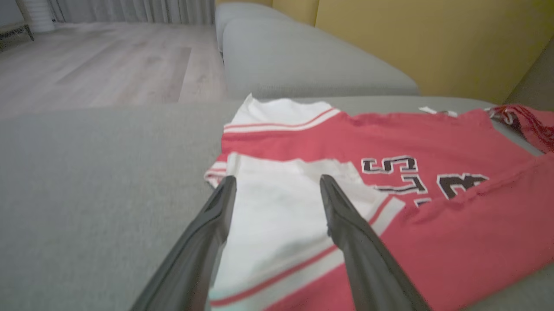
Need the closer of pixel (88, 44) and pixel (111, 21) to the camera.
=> Between pixel (88, 44) and pixel (111, 21), the one closer to the camera is pixel (88, 44).
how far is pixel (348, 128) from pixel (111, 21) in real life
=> Taking depth into account, pixel (111, 21) and pixel (348, 128) are 3751 millimeters apart.
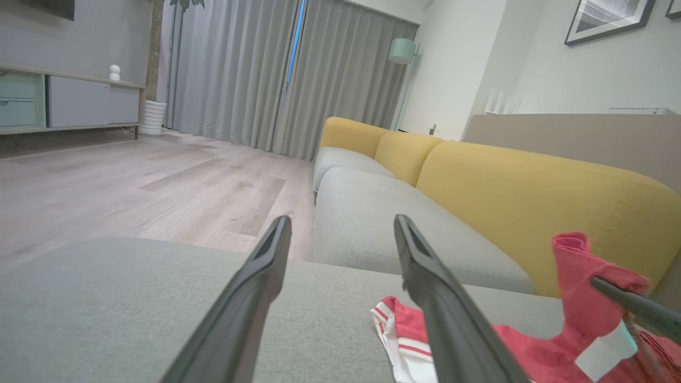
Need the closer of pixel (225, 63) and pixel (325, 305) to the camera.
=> Between pixel (225, 63) and pixel (325, 305), the one closer to the camera is pixel (325, 305).
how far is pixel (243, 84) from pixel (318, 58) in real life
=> Taking depth into account, pixel (318, 58) and pixel (243, 84) are 1017 millimeters apart.
